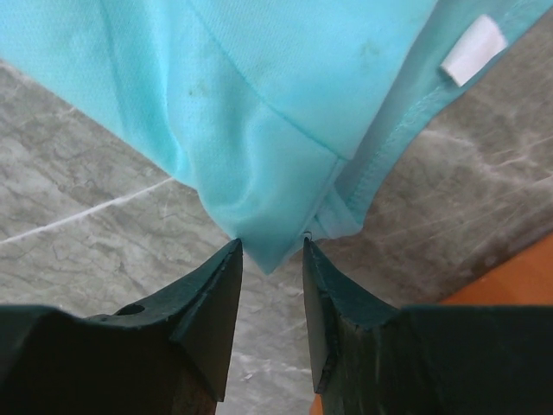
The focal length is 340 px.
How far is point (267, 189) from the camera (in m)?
0.137
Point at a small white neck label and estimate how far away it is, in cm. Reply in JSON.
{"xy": [482, 41], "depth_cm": 13.8}
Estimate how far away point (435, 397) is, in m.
0.029
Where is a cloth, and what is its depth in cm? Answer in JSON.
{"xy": [281, 107], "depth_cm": 12.8}
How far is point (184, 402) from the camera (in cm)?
7.5
